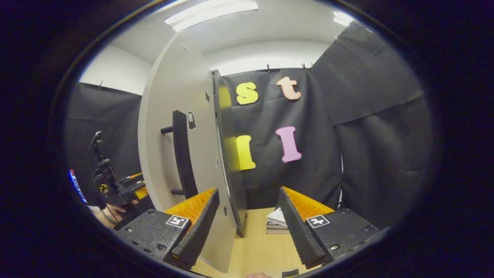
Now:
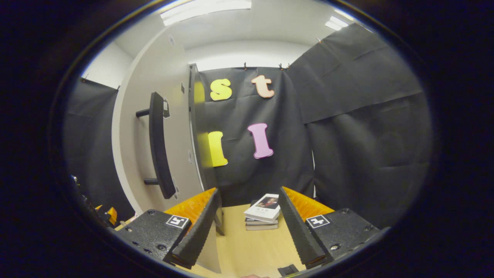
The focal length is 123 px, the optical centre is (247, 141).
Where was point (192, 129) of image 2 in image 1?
[219, 134]
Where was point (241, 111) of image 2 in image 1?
[268, 114]
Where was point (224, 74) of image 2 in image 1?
[248, 78]
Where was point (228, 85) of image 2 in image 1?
[254, 89]
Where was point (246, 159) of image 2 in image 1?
[274, 162]
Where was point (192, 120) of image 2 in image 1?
[219, 125]
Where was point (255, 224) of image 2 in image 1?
[275, 228]
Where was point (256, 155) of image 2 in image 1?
[284, 159]
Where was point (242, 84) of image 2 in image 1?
[267, 87]
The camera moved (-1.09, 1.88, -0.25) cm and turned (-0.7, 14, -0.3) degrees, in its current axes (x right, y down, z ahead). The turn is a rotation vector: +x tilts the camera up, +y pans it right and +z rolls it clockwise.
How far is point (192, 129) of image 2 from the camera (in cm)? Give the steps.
Match in image 1: (219, 134)
Lens distortion: small
Corrected for the turn = (219, 134) rotated by (0.7, -14, 0.3) degrees = (185, 132)
Parallax in x = 185 - 192 = -7 px, too small to triangulate
Depth by eye ≈ 43.6 cm
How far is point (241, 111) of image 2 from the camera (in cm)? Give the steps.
Match in image 1: (268, 114)
Lens distortion: too large to triangulate
Depth by eye ≈ 96.3 cm
